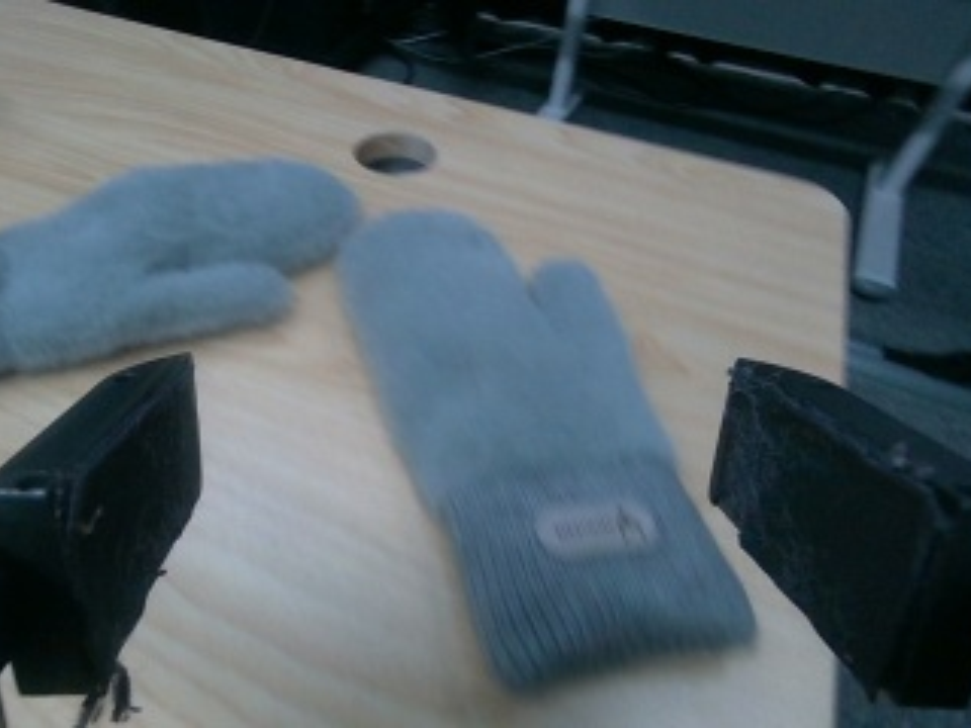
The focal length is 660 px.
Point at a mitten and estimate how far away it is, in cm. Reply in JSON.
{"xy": [526, 432], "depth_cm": 22.2}
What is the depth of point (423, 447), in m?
0.232
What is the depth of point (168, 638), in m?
0.205
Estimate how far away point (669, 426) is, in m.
0.264
